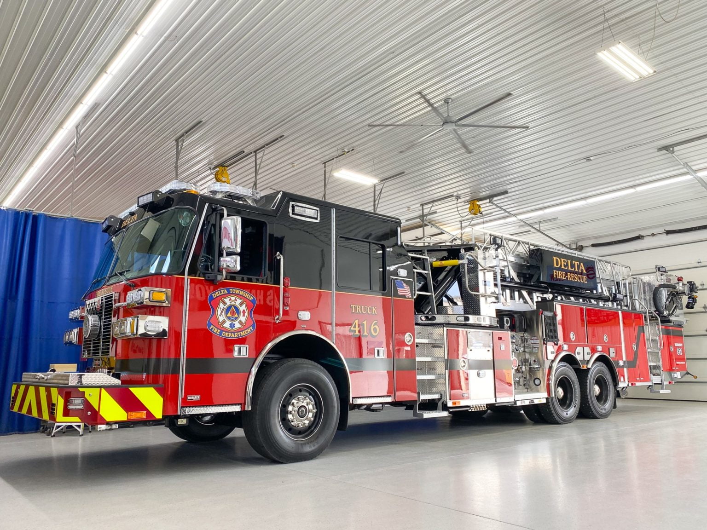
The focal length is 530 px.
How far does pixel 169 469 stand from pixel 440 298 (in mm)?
4962

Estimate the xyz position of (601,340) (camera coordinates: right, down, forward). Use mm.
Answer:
(4997, 1524, 10680)

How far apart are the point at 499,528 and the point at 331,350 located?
3094 mm

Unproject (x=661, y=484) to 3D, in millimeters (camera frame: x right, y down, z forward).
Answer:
(2854, 2034, 4922)

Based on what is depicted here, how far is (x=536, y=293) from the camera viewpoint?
33.1 feet

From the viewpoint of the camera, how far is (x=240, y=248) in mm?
5422

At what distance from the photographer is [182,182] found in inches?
229

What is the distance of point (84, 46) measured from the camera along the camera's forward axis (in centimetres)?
866

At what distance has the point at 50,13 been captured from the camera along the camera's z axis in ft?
25.9

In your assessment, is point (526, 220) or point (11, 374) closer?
point (11, 374)

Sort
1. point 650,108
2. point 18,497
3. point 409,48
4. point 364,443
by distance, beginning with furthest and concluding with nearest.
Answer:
point 650,108, point 409,48, point 364,443, point 18,497

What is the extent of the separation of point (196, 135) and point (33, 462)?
26.2 ft

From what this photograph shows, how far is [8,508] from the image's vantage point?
409cm

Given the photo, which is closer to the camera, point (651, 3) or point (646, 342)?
point (651, 3)

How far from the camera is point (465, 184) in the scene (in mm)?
15320

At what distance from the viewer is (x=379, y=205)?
17.4 m

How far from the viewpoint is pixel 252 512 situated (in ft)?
13.1

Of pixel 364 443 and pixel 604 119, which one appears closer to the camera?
pixel 364 443

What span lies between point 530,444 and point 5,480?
6.22 m

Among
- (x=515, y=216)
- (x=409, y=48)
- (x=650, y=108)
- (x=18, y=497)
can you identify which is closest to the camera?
(x=18, y=497)

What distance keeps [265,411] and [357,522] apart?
6.74ft

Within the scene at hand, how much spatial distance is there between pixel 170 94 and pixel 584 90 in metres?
8.03

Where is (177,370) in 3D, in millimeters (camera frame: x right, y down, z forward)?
(-1685, 1009, 5094)
